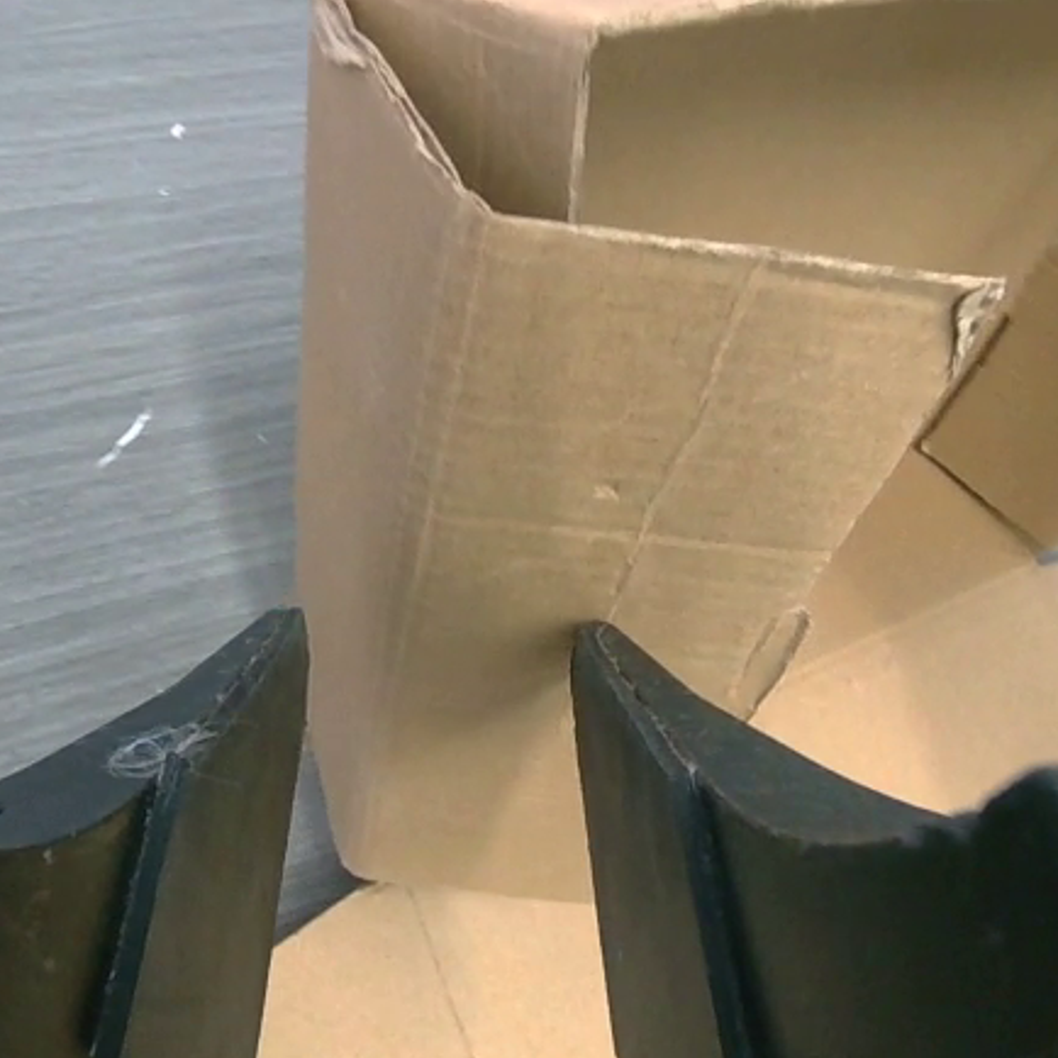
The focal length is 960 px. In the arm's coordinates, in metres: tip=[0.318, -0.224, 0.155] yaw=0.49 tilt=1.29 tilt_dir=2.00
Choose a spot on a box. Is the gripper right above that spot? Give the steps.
Box: at (732, 254)
Going straight down, the gripper lands at: (432, 629)
Offset right in the picture: about 0.021 m
Offset up in the picture: about 0.029 m
Picture right, in the arm's axes = (cos(yaw), sin(yaw)) = (cos(0.49), sin(0.49)) = (0.882, 0.471)
Picture up, in the arm's axes = (-sin(yaw), cos(yaw)) = (-0.471, 0.882)
Move = offset right * picture right + offset up * picture up = 0.021 * (0.882, 0.471) + 0.029 * (-0.471, 0.882) = (0.005, 0.035) m
Goal = tip + move = (0.318, -0.224) + (0.005, 0.035) = (0.323, -0.189) m
Length of the move = sqrt(0.005^2 + 0.035^2) = 0.035 m
Lined up (within 0.02 m)? 0.035 >= 0.02, so no
